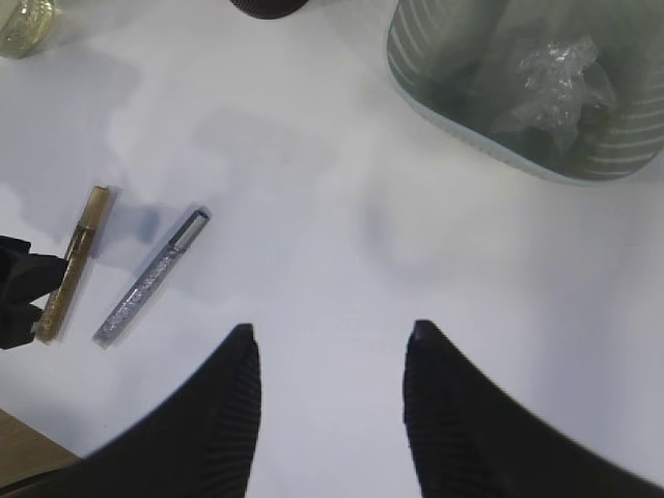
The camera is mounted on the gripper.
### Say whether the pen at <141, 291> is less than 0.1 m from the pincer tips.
No

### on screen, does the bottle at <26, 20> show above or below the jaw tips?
Above

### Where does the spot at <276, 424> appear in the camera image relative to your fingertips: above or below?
Below

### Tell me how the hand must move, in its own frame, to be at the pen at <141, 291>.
Left: 0.136 m, down: 0.126 m and forward: 0.233 m

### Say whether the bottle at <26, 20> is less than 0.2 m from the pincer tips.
No

